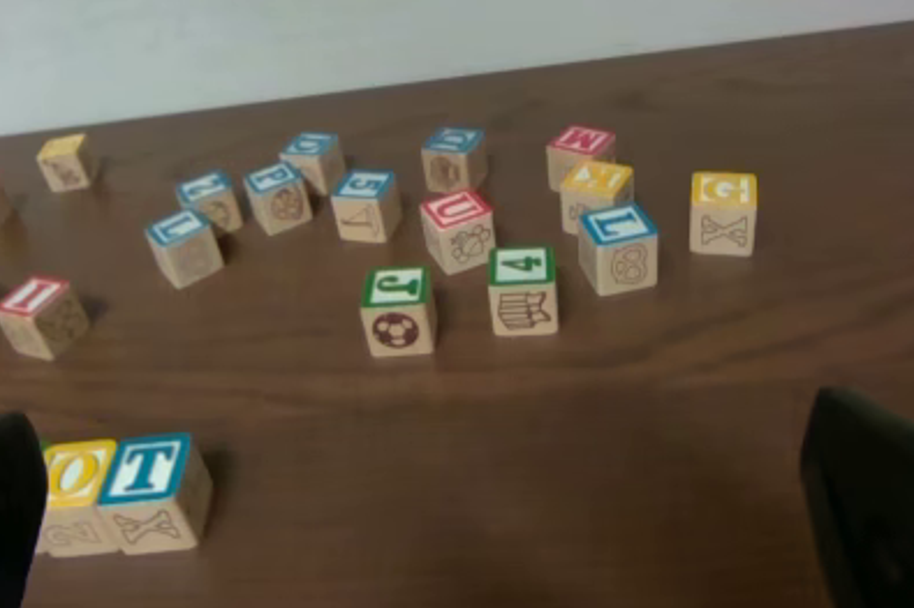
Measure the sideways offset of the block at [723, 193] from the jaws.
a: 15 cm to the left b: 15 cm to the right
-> b
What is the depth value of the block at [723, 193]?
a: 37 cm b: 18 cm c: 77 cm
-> a
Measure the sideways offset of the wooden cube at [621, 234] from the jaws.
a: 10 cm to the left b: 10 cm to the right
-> b
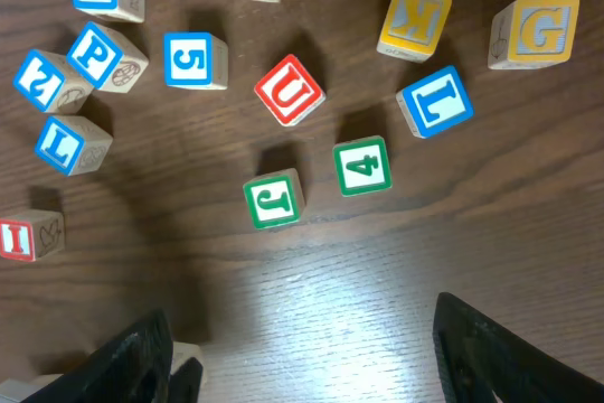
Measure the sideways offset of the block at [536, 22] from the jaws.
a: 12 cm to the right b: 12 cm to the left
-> a
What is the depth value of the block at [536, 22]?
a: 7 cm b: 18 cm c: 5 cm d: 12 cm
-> b
